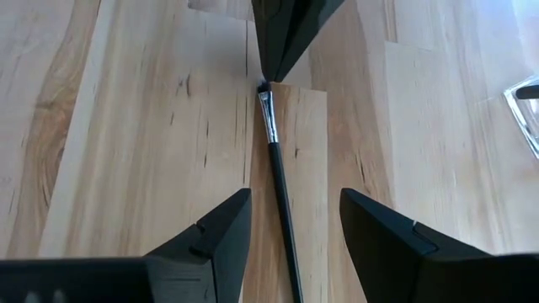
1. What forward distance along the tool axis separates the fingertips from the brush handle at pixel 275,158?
4.0 cm.
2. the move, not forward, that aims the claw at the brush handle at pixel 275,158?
1.0 cm left, 0.0 cm up.
